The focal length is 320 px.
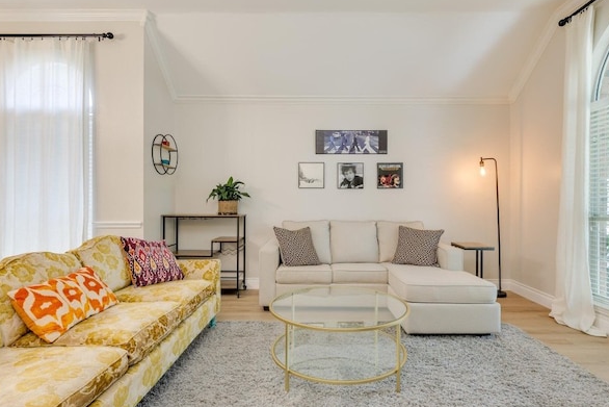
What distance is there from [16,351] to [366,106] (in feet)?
12.9

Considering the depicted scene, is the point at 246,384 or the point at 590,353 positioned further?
the point at 590,353

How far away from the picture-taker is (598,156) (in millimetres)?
2804

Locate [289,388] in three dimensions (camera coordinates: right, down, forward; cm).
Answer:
(-9, 107, 183)

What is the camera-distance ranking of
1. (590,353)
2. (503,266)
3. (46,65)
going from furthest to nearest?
(503,266) → (46,65) → (590,353)

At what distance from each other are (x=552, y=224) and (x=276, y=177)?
315cm

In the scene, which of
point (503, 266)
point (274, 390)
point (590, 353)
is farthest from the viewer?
point (503, 266)

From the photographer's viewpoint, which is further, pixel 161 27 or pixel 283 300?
pixel 161 27

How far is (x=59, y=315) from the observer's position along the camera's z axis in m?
1.63

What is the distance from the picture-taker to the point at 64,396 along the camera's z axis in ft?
3.72

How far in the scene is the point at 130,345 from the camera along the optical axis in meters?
1.55

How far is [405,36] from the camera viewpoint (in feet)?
11.5

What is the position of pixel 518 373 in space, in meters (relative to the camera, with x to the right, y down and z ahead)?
(1.37, 1.09, 2.01)

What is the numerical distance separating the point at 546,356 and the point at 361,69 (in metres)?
3.27

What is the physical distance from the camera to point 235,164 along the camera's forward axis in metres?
4.19

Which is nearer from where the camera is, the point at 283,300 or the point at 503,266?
the point at 283,300

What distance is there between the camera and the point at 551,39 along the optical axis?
3.38m

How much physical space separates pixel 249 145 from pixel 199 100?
87 cm

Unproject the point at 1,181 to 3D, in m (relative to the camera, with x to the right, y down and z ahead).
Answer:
(-3.03, -0.22, 3.22)

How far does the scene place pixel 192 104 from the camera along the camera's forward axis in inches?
165

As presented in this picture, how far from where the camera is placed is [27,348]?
1509 millimetres

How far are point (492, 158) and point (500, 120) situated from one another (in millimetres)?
552

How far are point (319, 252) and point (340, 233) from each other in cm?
35
